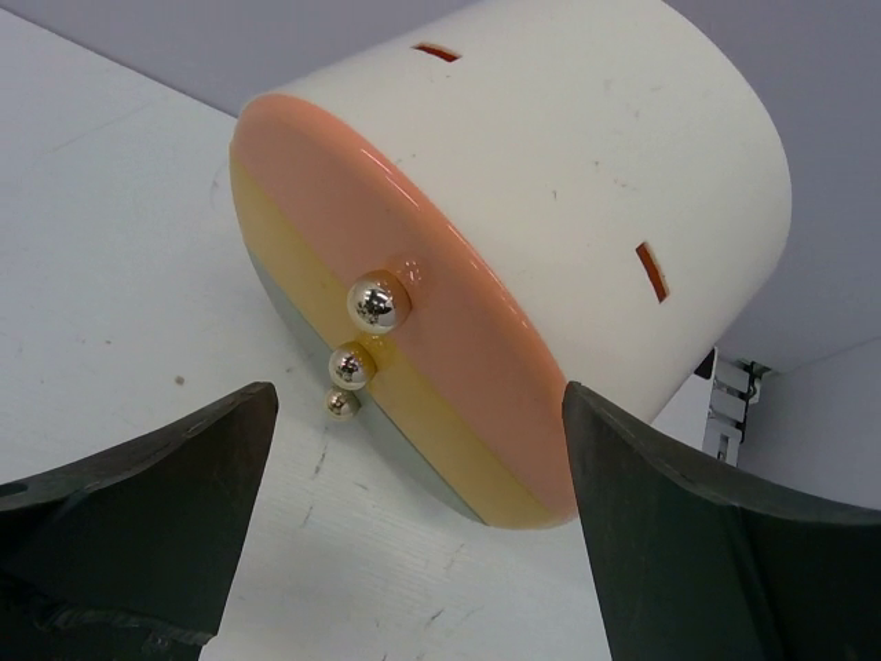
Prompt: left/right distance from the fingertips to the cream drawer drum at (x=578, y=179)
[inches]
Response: right: 2.1

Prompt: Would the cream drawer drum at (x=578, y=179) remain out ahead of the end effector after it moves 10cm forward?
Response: no

